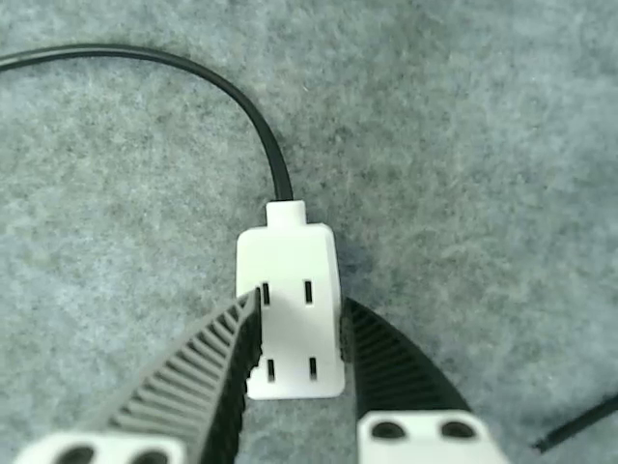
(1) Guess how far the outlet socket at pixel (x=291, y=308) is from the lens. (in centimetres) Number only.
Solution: 12.2
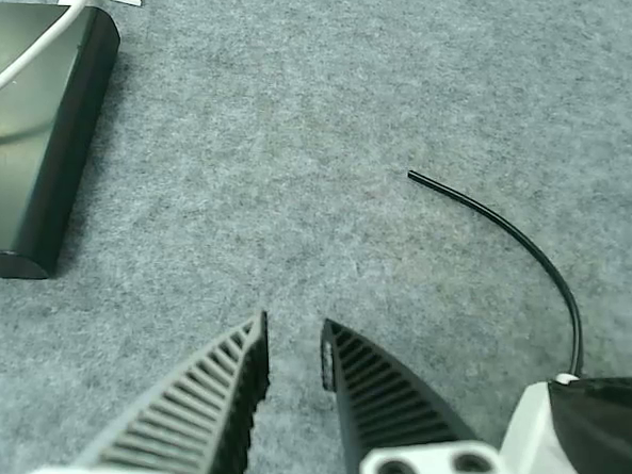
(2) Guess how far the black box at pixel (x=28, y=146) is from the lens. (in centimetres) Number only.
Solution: 20.5
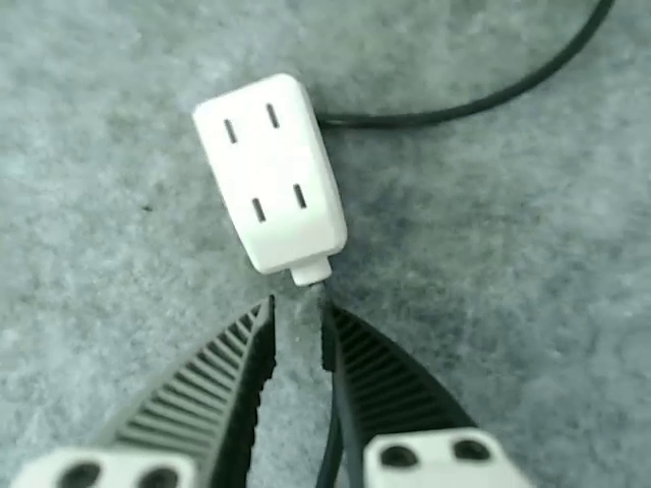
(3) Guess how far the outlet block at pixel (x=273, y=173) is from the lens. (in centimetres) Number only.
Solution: 12.3
